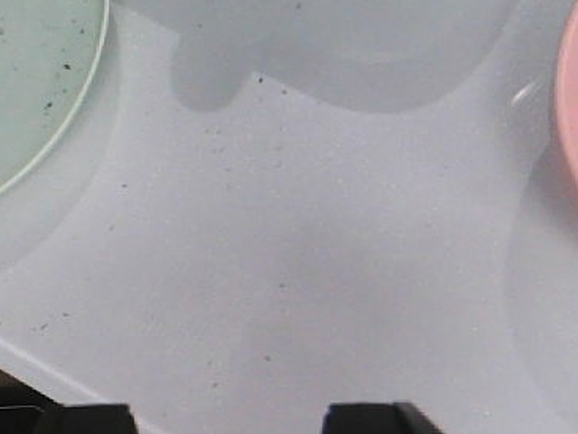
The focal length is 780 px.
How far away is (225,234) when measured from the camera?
0.956ft

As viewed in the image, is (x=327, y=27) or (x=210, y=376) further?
(x=327, y=27)

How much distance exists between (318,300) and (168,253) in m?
0.059

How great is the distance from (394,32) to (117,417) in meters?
0.237

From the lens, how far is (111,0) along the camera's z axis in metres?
0.313

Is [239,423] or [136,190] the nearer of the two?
[239,423]

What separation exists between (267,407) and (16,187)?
0.129 m

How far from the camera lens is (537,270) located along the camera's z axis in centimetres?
28.7

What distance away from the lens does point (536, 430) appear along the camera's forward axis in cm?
27.4

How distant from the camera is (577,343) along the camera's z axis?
11.05 inches

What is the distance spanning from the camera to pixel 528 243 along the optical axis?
28.9 centimetres

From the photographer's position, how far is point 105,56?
0.308 meters

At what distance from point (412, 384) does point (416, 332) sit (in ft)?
0.061

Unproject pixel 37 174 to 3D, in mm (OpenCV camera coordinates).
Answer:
(-98, -17, 298)

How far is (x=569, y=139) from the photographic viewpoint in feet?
0.765

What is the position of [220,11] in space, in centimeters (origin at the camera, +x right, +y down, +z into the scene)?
(-2.7, -8.1, 31.2)

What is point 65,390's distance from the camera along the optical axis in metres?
0.280

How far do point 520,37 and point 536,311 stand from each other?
0.104 m

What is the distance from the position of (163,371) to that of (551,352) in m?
0.137

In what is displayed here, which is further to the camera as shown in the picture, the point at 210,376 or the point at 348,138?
the point at 348,138

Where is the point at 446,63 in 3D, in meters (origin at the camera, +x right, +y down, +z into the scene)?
(0.059, -0.058, 0.306)
